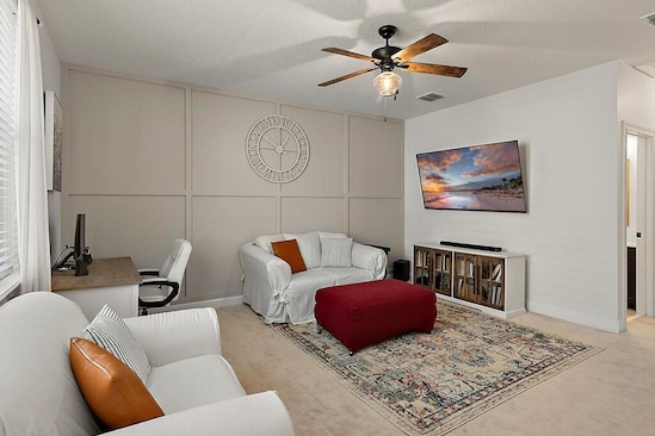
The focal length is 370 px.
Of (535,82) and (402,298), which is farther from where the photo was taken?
(535,82)

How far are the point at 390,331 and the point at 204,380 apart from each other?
1901 mm

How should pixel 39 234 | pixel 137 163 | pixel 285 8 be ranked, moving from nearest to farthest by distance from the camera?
1. pixel 39 234
2. pixel 285 8
3. pixel 137 163

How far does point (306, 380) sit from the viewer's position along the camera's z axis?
8.81ft

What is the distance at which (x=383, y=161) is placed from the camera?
5.80 m

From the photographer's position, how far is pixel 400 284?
367 centimetres

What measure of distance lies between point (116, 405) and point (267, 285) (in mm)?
2730

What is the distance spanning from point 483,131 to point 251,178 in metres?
3.07

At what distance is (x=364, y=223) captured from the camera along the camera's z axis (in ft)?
18.5

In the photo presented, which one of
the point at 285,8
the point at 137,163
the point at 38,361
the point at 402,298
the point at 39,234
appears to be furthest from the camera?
the point at 137,163

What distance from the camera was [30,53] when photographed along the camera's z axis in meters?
2.00

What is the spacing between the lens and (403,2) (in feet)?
8.21

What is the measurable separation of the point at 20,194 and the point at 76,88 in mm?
2309

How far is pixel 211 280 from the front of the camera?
445 cm

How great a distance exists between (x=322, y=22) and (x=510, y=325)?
3396 millimetres

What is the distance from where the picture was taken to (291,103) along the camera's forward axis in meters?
4.88

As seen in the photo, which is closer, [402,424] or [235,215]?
[402,424]

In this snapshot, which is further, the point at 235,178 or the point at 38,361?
the point at 235,178

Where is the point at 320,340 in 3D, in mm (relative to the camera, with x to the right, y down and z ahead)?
(-67, 1127, 3418)

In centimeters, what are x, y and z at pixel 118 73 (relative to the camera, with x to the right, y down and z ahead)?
(-222, -155, 387)

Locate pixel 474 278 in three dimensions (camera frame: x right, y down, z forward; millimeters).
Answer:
(1770, 723, 4450)

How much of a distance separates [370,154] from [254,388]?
3967mm

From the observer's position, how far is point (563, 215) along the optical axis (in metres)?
3.98
